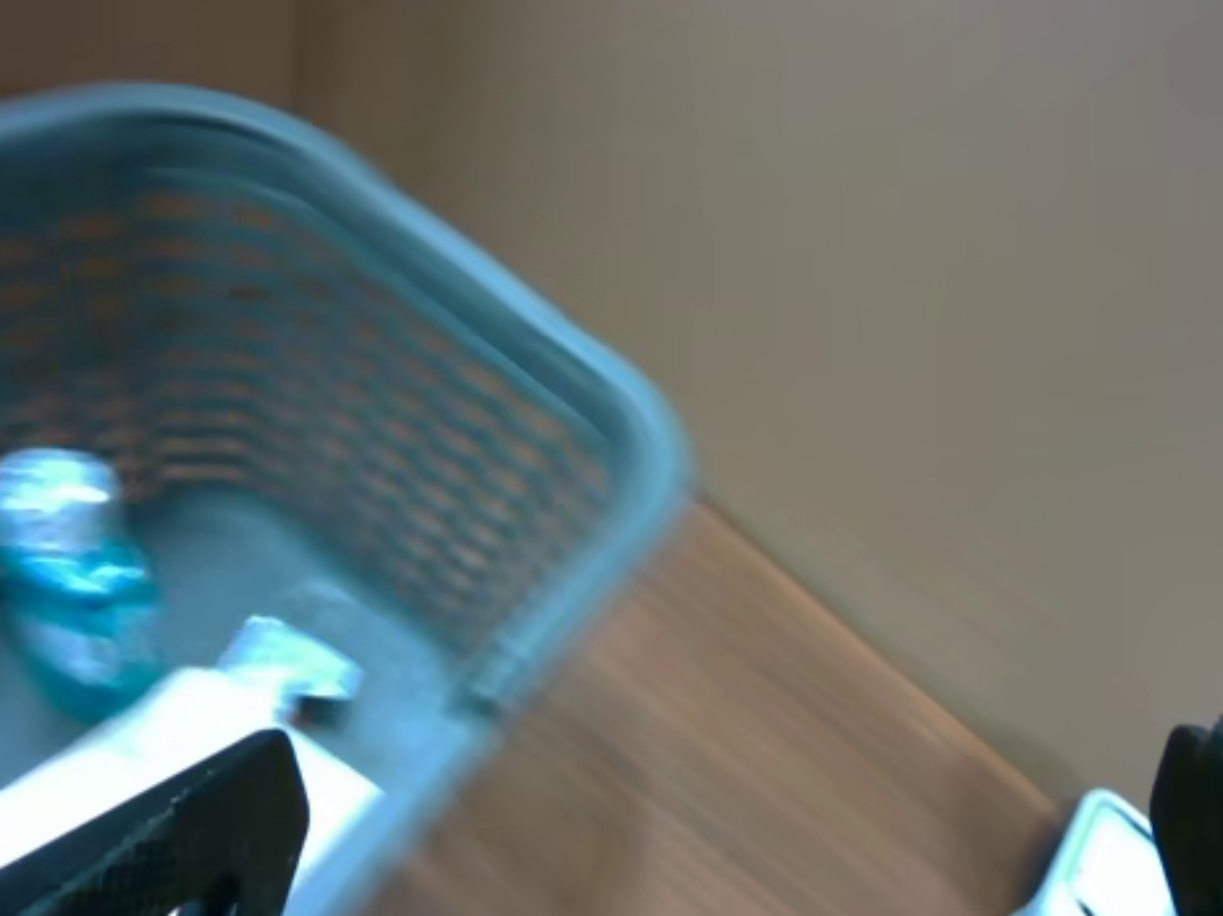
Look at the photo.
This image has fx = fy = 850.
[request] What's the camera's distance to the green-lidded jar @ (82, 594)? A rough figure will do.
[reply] 14 in.
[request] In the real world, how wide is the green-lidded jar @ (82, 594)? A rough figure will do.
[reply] 2 in.
